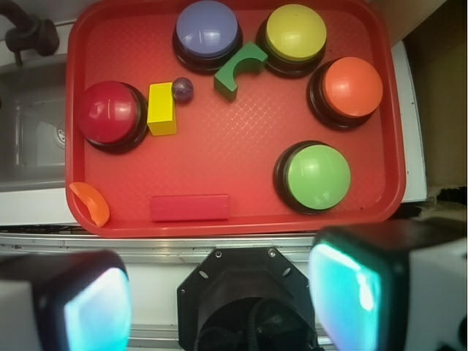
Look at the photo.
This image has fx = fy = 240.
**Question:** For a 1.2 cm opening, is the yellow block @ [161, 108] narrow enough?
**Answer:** no

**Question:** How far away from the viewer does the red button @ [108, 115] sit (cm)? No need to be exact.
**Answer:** 27 cm

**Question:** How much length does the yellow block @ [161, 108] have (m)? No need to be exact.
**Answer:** 0.06 m

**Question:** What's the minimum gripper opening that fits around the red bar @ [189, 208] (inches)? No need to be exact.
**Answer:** 1 in

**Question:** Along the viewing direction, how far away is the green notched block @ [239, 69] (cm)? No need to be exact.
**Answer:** 28 cm

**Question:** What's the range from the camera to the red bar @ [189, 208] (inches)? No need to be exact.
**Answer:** 11 in

